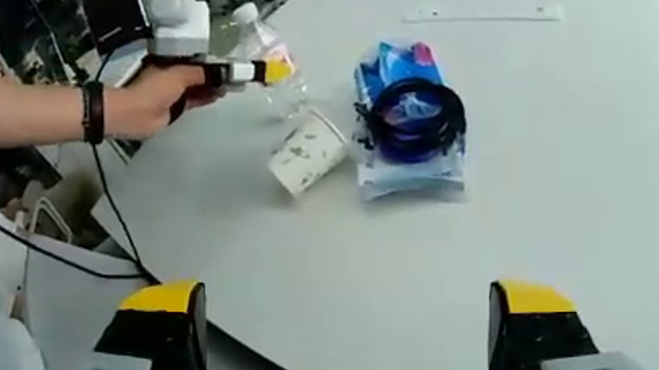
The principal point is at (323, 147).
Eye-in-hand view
How is the blue soft packet positioned relative to the camera? Give its x, y, z in inches, where the axes are x right, y down, z forward.
Answer:
(1.8, 1.6, 13.3)
how far is the white paper cup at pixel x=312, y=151 from the camera along each axis (x right, y down, z forward)? give three numbers in inches.
Answer:
(-1.0, 0.7, 14.0)
Please state where the bottle is relative to the camera as three numbers (x, y, z) in inches, using axes x right, y down, z forward.
Answer:
(-4.2, -5.1, 17.5)
